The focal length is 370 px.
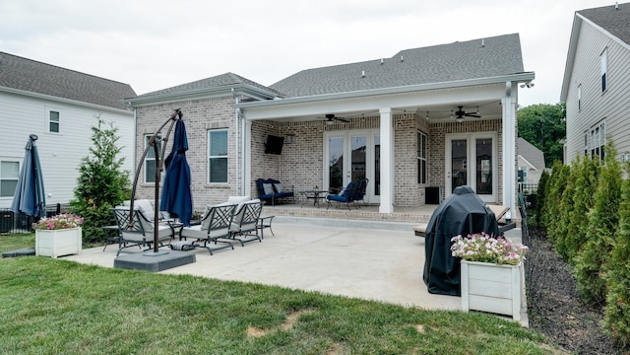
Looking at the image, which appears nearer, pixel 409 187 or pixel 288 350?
pixel 288 350

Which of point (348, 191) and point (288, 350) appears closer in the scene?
point (288, 350)

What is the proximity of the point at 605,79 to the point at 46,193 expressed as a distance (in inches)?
811

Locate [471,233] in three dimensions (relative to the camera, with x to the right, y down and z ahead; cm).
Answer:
(164, 58, 392)

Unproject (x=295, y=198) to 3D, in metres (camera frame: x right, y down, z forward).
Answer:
(-0.66, 0.72, 12.74)

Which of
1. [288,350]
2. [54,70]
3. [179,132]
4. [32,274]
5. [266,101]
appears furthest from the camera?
[54,70]

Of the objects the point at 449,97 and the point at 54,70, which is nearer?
the point at 449,97

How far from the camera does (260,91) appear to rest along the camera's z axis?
11188 millimetres

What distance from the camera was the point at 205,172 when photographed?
11.6 metres

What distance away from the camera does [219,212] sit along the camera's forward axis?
621 centimetres

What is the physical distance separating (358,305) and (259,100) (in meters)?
8.85

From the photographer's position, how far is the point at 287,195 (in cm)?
1209

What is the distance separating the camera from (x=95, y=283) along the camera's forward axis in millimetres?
4398

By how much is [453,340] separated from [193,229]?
15.9 feet

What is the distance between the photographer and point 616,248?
305 cm

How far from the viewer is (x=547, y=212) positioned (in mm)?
8602

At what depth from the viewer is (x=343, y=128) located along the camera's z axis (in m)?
12.0

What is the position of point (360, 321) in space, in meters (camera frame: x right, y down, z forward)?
(0.38, 1.21, 3.13)

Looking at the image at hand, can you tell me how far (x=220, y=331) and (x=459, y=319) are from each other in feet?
6.50

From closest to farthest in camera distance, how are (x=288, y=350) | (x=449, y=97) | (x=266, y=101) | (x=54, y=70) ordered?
(x=288, y=350)
(x=449, y=97)
(x=266, y=101)
(x=54, y=70)

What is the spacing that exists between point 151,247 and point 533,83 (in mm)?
8112

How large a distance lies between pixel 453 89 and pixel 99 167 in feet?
26.0

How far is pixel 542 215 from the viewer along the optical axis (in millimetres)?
9469
